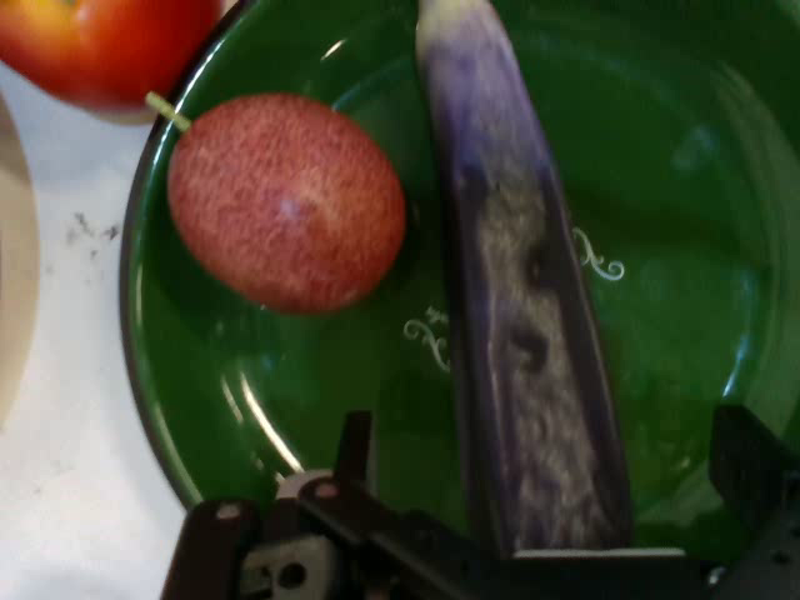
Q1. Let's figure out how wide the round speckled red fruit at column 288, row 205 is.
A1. ~66 mm

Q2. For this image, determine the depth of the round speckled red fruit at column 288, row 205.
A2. ~194 mm

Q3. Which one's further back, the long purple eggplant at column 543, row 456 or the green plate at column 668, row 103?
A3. The green plate

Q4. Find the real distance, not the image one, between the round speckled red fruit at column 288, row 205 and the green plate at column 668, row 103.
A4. ~127 mm

